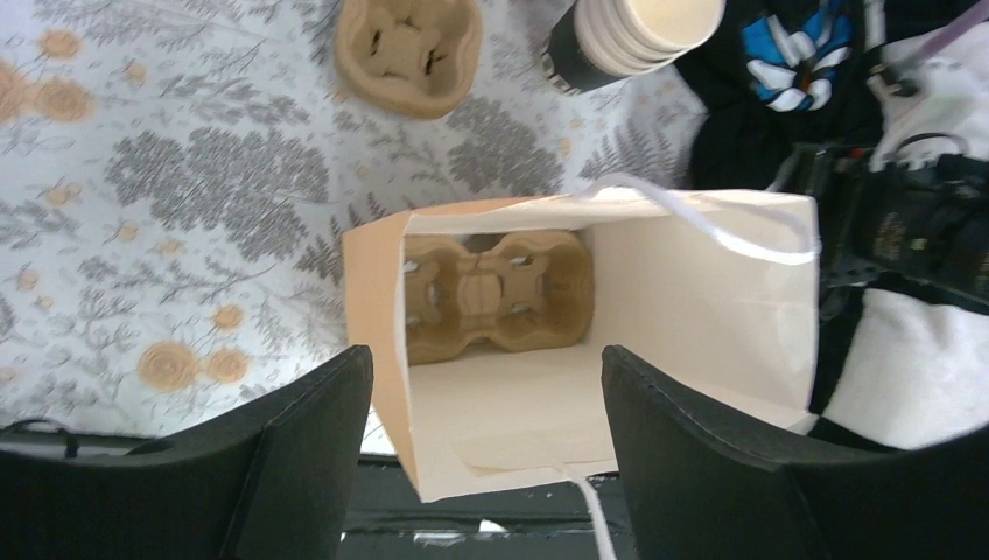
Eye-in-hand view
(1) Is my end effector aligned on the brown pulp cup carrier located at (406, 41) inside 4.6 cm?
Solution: No.
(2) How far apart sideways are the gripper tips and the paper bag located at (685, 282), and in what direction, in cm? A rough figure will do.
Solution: right 13
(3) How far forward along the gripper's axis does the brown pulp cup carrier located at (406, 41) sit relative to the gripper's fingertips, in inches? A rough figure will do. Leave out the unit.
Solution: 13
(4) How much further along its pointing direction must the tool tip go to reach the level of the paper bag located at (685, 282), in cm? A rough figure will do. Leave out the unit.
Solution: 14
